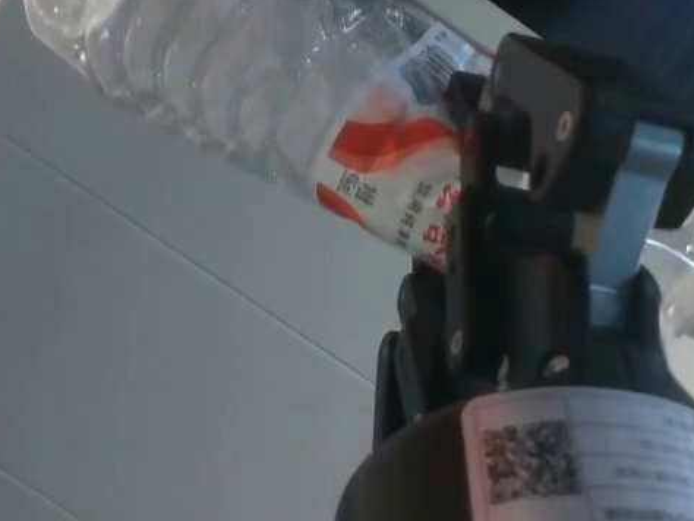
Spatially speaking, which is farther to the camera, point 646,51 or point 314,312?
point 646,51

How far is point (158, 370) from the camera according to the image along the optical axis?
4.306ft

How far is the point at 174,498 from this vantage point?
51.72 inches

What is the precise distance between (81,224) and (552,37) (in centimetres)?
156.6

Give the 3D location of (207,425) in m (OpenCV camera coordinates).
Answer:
(-0.206, 0.243, 1.314)

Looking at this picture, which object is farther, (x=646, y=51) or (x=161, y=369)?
(x=646, y=51)

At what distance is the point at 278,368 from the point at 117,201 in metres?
0.338

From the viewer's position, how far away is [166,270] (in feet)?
4.291

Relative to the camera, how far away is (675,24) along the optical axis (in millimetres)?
2416

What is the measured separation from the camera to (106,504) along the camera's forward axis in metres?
1.313

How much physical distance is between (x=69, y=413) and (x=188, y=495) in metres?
0.211

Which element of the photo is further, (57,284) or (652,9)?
(652,9)

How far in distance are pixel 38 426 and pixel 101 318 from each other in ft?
0.598

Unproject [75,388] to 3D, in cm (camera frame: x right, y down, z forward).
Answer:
(-39.7, 18.7, 131.3)

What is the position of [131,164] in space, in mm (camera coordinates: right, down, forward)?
(-313, -139, 1302)

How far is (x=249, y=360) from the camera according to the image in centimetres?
131.4

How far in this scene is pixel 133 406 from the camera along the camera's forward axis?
131.3 cm

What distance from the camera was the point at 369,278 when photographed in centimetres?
131.5

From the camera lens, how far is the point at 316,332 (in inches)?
51.72

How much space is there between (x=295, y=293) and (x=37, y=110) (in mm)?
454

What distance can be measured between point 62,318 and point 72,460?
208mm
